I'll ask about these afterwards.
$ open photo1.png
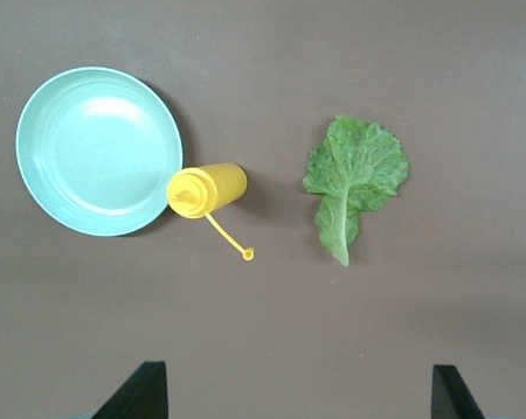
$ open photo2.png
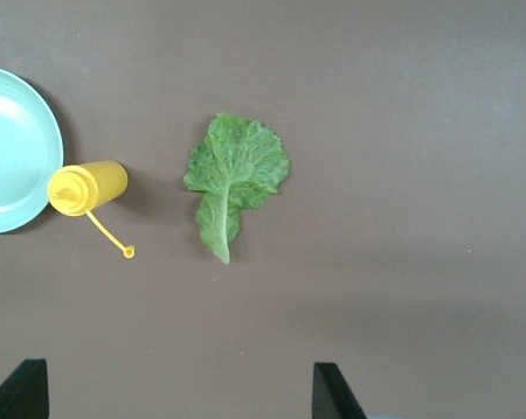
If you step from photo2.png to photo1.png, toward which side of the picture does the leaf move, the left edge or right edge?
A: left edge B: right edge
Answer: B
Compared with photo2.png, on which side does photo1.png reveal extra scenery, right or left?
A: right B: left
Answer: B
